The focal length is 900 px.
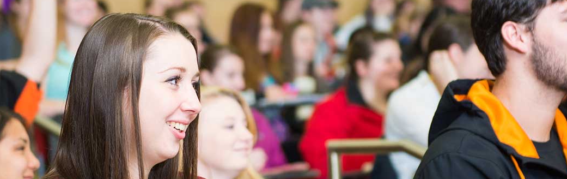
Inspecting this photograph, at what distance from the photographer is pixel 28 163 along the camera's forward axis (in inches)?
90.9

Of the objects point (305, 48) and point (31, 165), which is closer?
point (31, 165)

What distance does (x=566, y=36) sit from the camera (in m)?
1.98

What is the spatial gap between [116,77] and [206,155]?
104cm

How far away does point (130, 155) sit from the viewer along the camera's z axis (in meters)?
1.61

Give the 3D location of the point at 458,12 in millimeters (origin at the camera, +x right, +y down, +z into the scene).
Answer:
(1468, -640, 7592)

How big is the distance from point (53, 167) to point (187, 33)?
0.35m

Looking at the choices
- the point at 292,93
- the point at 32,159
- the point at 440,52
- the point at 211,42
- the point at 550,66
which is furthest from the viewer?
the point at 211,42

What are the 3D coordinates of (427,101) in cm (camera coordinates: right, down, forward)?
(57, 5, 359)

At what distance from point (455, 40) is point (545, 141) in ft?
4.86

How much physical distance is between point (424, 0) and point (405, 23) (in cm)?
171

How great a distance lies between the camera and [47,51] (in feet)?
9.71

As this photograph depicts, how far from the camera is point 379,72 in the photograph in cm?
452

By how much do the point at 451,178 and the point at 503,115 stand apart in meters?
0.22

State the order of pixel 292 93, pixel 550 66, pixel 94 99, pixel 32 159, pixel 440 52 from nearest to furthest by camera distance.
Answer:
1. pixel 94 99
2. pixel 550 66
3. pixel 32 159
4. pixel 440 52
5. pixel 292 93

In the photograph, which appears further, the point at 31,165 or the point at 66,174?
the point at 31,165

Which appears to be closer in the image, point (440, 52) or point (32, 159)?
point (32, 159)

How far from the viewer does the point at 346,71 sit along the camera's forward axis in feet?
16.1

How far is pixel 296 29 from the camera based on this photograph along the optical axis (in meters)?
6.23

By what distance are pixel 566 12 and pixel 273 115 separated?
345 centimetres

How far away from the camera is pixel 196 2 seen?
740cm

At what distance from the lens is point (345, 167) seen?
4324 mm

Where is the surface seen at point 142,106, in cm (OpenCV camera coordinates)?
(-24, 3, 155)
